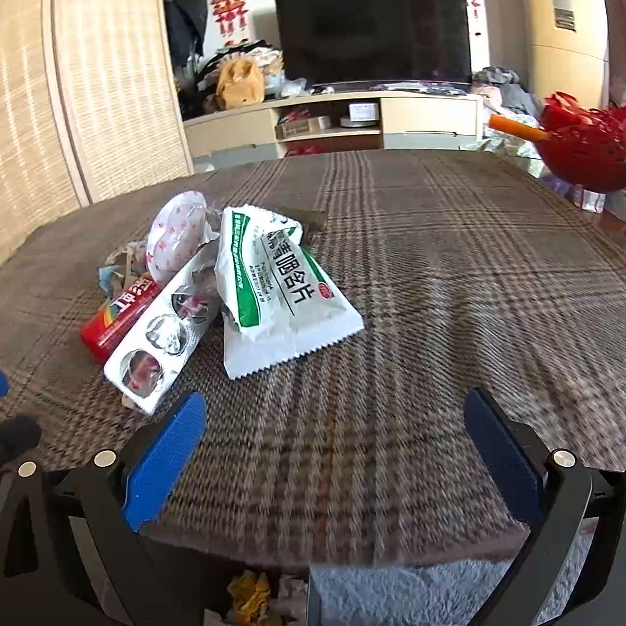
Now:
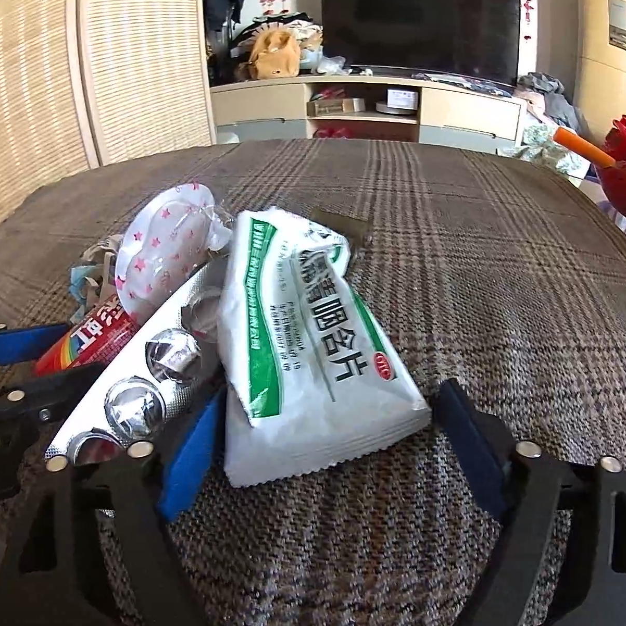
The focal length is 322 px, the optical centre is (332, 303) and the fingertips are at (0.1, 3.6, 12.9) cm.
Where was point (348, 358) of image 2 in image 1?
[301, 288]
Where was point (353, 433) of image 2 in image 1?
[308, 332]
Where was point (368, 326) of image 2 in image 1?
[313, 268]
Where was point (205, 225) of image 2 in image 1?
[202, 223]
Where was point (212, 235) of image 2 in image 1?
[205, 235]
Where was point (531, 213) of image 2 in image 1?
[464, 190]
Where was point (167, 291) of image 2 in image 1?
[180, 265]
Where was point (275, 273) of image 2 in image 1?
[251, 246]
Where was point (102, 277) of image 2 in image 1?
[126, 272]
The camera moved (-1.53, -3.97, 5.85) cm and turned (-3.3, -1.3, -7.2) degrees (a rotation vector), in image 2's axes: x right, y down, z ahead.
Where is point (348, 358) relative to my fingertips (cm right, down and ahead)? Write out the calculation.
In image 1: (301, 288)
Lens distortion: small
With the camera's turn undone = (301, 288) rotated by (3.3, 1.3, 7.2) degrees = (312, 266)
Shift in y = 266 - 358 = -92 px
Pixels from centre = 266 - 303 = -37 px
Depth = (focal length * move down - pixels from centre * move ahead) / shift = (322 * (-3.97) - (-37) * 5.85) / (-92) = (-1278.34 - (-216.45)) / (-92) = -1061.89 / (-92) = 11.5 cm
Right of the camera = (x - centre x) * depth / focal length = (348 - 332) * 11.5 / 322 = 0.6 cm
Down from the camera = (y - centre y) * depth / focal length = (358 - 303) * 11.5 / 322 = 2.0 cm
From the fingertips = (right, down, depth) - fingertips = (0.6, 2.0, 11.5) - (0.1, 3.6, 12.9) = (0.5, -1.6, -1.4) cm
Would the fingertips close on that exact spot? no
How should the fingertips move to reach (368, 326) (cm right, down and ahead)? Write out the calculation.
In image 1: (313, 268)
Lens distortion: small
With the camera's turn undone = (313, 268) rotated by (3.3, 1.3, 7.2) degrees = (326, 248)
Shift in y = 248 - 326 = -78 px
Pixels from centre = 248 - 303 = -55 px
Depth = (focal length * move down - pixels from centre * move ahead) / shift = (322 * (-3.97) - (-55) * 5.85) / (-78) = (-1278.34 - (-321.75)) / (-78) = -956.59 / (-78) = 12.3 cm
Right of the camera = (x - centre x) * depth / focal length = (368 - 332) * 12.3 / 322 = 1.4 cm
Down from the camera = (y - centre y) * depth / focal length = (326 - 303) * 12.3 / 322 = 0.9 cm
From the fingertips = (right, down, depth) - fingertips = (1.4, 0.9, 12.3) - (0.1, 3.6, 12.9) = (1.3, -2.7, -0.6) cm
Would the fingertips close on that exact spot? no
